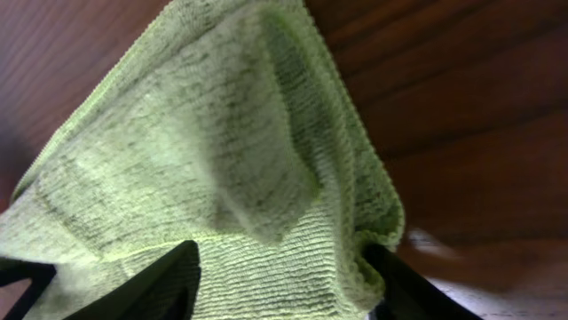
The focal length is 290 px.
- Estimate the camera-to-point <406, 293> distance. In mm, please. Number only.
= 66
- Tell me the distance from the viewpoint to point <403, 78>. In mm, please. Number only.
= 78
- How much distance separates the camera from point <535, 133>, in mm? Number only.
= 68
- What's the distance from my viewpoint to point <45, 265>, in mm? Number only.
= 216
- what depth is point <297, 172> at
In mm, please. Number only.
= 81
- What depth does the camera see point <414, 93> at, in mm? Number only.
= 77
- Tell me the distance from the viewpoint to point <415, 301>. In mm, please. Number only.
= 61
